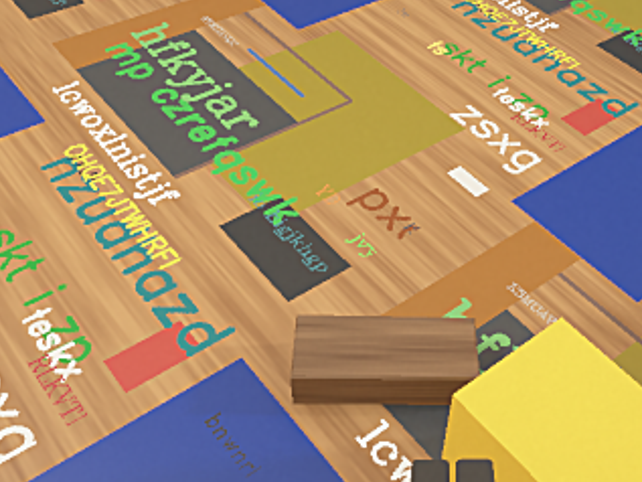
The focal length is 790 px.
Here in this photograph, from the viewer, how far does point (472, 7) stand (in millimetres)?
339

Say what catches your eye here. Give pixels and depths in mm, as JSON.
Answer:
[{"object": "block", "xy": [381, 359], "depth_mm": 199}]

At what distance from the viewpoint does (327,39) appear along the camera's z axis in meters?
0.321

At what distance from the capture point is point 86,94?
0.977ft

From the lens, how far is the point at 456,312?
225 mm

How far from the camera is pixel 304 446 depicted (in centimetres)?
19.8

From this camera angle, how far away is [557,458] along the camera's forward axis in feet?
0.468
